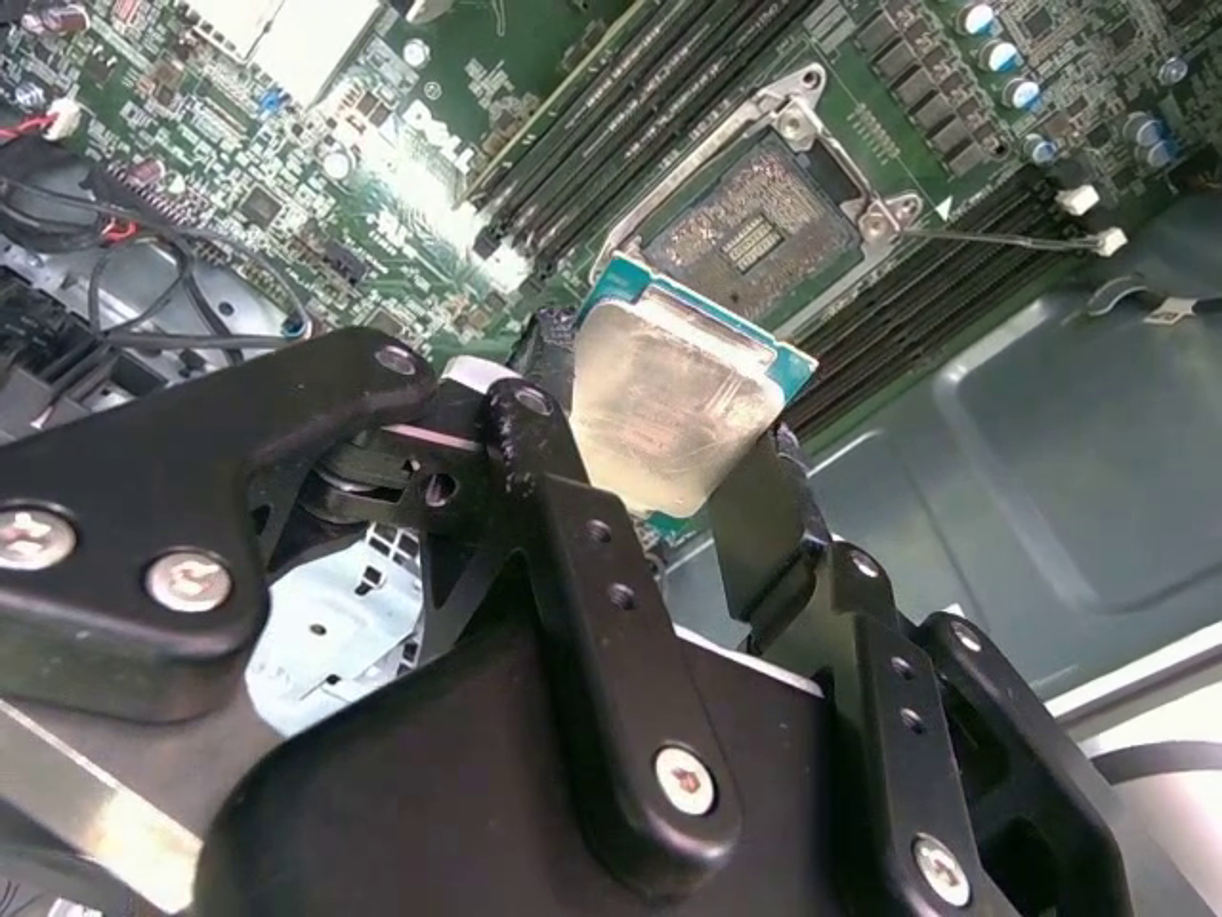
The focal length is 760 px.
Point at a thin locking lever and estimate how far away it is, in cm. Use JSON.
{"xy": [993, 237], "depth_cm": 26.1}
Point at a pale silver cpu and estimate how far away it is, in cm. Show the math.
Location: (673, 400)
Opposite edges: (572, 346), (747, 448)
Apparent span = sqrt((747 - 572)^2 + (448 - 346)^2) = 203 px
True span: about 4.1 cm
Depth = focal length * true span / apparent span = 760 * 4.1 / 203 = 15.3 cm
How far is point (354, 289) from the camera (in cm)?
28.2
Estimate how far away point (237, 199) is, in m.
0.263
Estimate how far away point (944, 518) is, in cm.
25.3
